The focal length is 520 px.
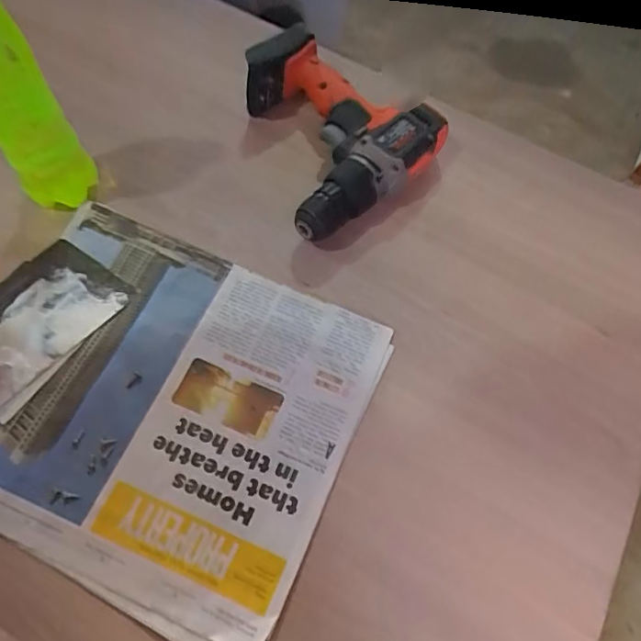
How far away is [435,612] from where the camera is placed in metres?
0.37

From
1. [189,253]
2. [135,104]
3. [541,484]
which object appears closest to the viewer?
[541,484]

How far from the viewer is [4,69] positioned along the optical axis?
37.0cm

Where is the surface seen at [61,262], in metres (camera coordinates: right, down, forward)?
(-0.231, -0.052, 0.464)

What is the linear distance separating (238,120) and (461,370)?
0.36 metres

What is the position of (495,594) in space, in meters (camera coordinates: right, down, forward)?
(0.128, 0.200, 0.379)

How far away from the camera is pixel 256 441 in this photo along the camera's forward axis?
1.336 ft

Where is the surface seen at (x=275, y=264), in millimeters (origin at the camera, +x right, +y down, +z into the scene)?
(-43, -54, 500)

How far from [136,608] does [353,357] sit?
242mm

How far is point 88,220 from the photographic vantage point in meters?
0.48

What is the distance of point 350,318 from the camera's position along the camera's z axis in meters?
0.46

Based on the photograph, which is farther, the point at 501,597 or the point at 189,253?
the point at 189,253

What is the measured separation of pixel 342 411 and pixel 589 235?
29.7cm

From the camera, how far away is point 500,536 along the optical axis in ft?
1.30

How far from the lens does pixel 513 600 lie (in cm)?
37.8

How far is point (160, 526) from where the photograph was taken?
380 millimetres

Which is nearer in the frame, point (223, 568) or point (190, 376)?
point (223, 568)

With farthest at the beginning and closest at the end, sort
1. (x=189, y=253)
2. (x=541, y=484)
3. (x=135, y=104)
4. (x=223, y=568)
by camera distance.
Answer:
(x=135, y=104)
(x=189, y=253)
(x=541, y=484)
(x=223, y=568)

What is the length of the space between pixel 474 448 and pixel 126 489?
0.899ft

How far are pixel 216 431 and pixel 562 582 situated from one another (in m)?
0.28

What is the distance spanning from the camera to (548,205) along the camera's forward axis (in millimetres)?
511

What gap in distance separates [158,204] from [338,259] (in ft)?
0.60
